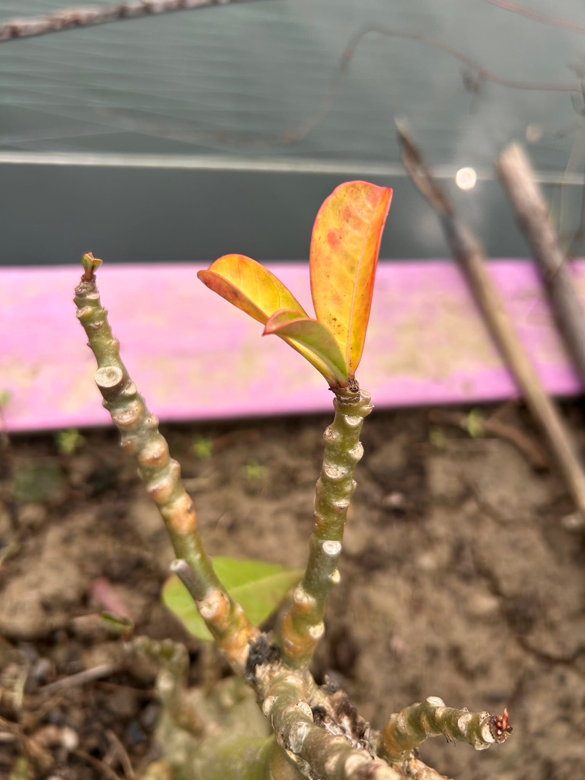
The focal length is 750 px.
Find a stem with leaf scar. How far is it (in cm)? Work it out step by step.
Location: (161, 473)
Opposite edges: (86, 255), (242, 670)
Size in pixels = √((242 − 86)² + (670 − 255)²) = 443 px
Physical size ≈ 10.0 cm
Depth = focal length × physical size ÷ size in pixels = 750 × 10.0 ÷ 443 = 16.9 cm
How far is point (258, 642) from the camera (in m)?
0.19
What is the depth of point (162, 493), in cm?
17.0
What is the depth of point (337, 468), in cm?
15.4
